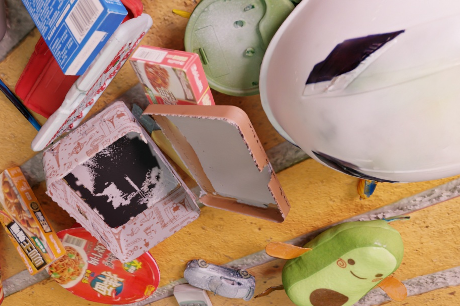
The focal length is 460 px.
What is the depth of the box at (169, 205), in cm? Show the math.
Endpoints: (46, 193), (285, 194)
Physical span ≈ 29.0 cm
Span in pixels = √((285 - 46)² + (194 - 193)²) = 239 px
Distance from the camera = focal length · physical span / span in pixels = 460 · 29.0 / 239 = 55.8 cm
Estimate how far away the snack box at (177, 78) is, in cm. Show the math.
Endpoints: (130, 57), (214, 104)
Physical span ≈ 10.9 cm
Span in pixels = √((214 - 130)² + (104 - 57)²) = 96 px
Distance from the camera = focal length · physical span / span in pixels = 460 · 10.9 / 96 = 52.2 cm
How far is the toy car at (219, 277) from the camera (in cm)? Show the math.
Endpoints: (184, 271), (255, 288)
Physical span ≈ 12.2 cm
Span in pixels = √((255 - 184)² + (288 - 271)²) = 73 px
Distance from the camera = focal length · physical span / span in pixels = 460 · 12.2 / 73 = 76.9 cm
